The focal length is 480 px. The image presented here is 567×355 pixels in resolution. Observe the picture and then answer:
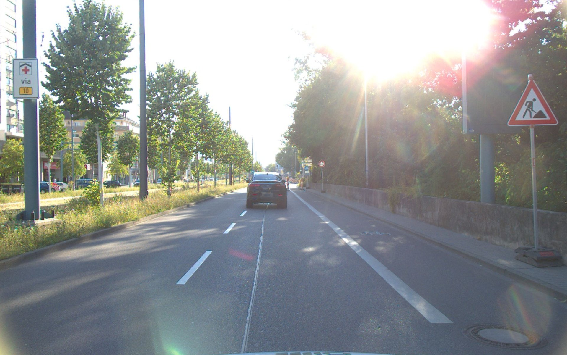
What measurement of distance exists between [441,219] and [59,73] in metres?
12.7

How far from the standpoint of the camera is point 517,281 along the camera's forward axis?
23.5 feet

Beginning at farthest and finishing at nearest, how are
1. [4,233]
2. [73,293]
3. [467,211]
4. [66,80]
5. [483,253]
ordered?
[66,80] > [467,211] > [4,233] > [483,253] > [73,293]

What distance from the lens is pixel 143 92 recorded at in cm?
2116

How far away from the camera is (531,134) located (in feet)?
53.1

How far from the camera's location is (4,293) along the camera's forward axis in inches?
245

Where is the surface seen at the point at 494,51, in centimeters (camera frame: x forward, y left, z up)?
(1131, -489, 277)

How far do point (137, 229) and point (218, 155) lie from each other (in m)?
33.0

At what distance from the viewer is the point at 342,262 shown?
854 cm

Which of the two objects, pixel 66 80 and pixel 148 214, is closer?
pixel 66 80

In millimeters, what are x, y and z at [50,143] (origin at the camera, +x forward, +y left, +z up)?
(35007, 17465, 2200)

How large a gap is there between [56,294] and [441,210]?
1038cm

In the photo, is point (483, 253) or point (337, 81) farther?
point (337, 81)

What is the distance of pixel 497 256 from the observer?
8.69m

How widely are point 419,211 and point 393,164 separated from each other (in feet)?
39.1

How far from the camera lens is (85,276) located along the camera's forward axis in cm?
733

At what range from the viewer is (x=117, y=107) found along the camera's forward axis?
16650mm

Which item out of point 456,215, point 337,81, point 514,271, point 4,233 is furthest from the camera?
point 337,81

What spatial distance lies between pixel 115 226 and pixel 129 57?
594 cm

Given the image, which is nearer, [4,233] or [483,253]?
[483,253]

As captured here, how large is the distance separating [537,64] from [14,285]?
11.8 metres

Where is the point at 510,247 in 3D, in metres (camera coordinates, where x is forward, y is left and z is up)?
(9.49, -4.42, -1.38)

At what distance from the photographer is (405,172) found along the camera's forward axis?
21.5 m
